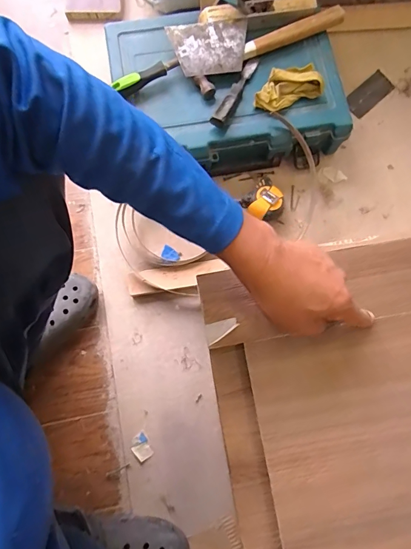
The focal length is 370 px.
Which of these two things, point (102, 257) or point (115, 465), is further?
point (102, 257)

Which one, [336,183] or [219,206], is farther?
[336,183]

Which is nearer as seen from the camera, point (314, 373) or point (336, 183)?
point (314, 373)

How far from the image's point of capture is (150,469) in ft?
2.09

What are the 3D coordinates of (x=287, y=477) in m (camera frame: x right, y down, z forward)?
(0.085, 0.209, 0.396)

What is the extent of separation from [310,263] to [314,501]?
0.25 meters

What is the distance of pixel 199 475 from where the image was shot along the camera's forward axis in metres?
0.63

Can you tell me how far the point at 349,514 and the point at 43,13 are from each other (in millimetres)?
1066

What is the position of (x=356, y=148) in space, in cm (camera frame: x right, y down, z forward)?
(30.8, -25.7, 74.2)

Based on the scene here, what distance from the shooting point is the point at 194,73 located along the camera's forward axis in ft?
2.11

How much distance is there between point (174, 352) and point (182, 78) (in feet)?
1.60

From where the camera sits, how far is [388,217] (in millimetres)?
706

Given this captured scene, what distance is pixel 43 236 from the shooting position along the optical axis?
332 millimetres

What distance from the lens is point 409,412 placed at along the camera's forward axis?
0.41 meters

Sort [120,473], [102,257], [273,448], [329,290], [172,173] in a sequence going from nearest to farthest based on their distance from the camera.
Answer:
1. [172,173]
2. [329,290]
3. [273,448]
4. [120,473]
5. [102,257]

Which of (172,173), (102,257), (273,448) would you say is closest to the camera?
(172,173)

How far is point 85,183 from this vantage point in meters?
0.31

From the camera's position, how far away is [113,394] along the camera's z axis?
664 millimetres

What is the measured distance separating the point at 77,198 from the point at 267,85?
415 mm

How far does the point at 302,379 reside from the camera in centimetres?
41.6

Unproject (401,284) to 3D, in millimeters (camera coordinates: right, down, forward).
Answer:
(230, 12, 435)

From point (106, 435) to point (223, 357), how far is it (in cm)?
33.7

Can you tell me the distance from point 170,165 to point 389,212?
56.6 centimetres
